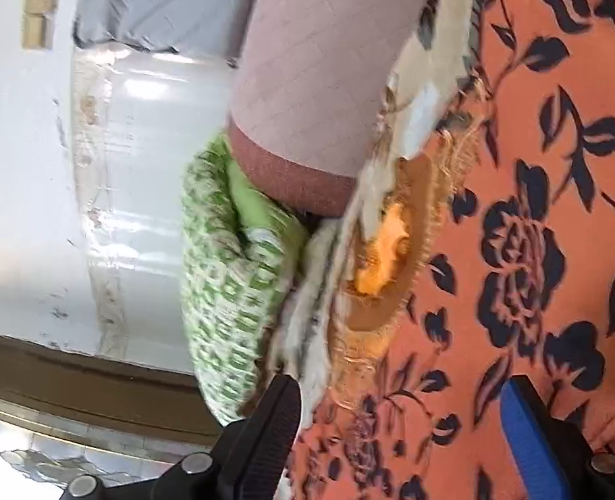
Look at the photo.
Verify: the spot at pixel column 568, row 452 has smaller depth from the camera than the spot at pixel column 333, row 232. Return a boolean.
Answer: True
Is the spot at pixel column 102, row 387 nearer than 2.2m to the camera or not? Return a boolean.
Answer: True
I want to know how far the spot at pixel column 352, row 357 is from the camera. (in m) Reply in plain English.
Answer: About 0.341m from the camera.
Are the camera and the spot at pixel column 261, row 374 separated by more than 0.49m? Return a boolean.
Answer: True
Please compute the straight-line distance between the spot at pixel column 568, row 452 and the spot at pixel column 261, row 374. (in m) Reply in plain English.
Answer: Straight line: 0.621m.
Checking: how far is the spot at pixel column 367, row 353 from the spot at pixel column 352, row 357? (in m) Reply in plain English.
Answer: The distance is about 0.030m.
